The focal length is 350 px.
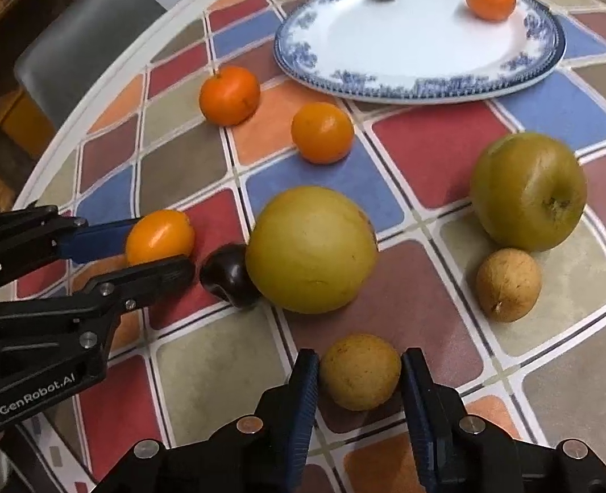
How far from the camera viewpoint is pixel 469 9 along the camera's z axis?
0.212 metres

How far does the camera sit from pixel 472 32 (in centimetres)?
19.8

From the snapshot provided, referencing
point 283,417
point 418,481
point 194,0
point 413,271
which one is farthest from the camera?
point 194,0

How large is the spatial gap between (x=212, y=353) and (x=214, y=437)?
0.282 feet

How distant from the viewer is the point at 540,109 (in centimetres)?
15.7

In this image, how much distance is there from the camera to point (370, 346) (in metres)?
0.109

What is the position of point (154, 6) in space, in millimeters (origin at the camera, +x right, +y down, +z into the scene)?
(-393, -587, 664)

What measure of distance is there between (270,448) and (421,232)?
11.1cm

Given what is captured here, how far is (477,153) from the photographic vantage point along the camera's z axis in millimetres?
156

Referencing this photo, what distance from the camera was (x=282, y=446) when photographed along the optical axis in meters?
0.072

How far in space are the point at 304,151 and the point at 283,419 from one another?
0.128 m

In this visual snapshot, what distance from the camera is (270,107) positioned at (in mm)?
218

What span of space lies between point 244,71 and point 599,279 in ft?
0.746

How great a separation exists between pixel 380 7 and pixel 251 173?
0.190m

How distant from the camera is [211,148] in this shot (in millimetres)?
219

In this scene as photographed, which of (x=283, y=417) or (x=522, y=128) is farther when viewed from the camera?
(x=522, y=128)

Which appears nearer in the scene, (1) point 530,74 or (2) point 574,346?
(2) point 574,346

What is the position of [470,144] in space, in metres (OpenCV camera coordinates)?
(0.084, -0.054, 0.160)

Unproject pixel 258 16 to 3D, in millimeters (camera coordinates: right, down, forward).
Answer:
(-55, -232, 301)

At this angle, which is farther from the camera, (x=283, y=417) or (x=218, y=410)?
(x=218, y=410)

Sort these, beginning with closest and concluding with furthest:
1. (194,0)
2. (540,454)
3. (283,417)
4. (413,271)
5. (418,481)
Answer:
(540,454) → (283,417) → (418,481) → (413,271) → (194,0)

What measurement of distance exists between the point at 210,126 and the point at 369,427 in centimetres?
20.9

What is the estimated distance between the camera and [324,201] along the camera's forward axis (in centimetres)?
12.1
